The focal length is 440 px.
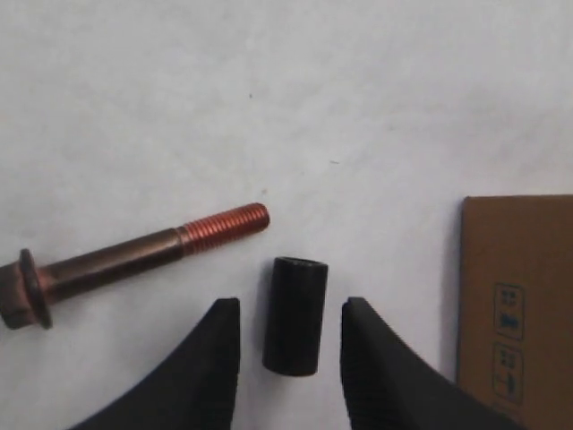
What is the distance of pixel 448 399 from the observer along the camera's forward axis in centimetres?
6.9

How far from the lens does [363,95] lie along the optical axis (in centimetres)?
16.6

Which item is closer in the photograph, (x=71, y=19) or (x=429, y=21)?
(x=71, y=19)

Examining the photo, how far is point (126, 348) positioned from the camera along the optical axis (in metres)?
0.13

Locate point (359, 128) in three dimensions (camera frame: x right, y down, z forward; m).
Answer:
(0.026, -0.025, 0.165)

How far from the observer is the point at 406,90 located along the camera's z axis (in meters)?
0.17

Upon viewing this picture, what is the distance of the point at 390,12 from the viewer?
17.2 cm

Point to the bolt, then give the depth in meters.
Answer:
[135, 260], 0.120 meters

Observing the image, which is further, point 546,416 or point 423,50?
point 423,50

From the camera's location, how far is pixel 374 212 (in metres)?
0.17

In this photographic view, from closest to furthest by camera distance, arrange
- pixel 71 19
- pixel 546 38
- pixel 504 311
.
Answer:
pixel 71 19 → pixel 504 311 → pixel 546 38

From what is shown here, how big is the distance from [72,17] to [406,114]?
0.12 metres

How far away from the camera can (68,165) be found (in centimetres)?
12.2

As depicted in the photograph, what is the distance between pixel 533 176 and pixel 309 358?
5.58 inches

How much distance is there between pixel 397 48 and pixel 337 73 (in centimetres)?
3.1

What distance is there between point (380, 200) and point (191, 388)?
0.11m

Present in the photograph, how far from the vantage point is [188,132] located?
136 mm

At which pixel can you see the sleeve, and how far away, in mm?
[295,340], 133 mm

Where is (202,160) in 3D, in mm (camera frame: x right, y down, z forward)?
(-28, -11, 139)
